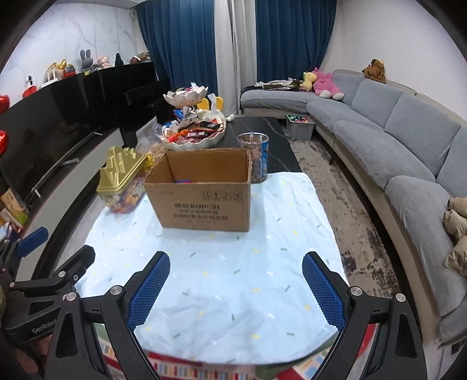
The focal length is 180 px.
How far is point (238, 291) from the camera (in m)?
0.327
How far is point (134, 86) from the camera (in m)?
1.768
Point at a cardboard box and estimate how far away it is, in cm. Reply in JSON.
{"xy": [214, 201], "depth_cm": 37.1}
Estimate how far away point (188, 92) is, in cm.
60.4
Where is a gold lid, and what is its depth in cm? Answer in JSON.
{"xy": [124, 164], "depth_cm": 48.0}
